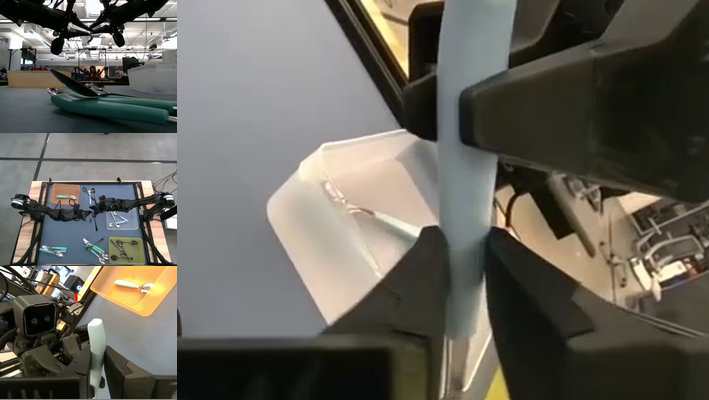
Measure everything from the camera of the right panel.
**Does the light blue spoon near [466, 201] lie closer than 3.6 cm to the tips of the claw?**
yes

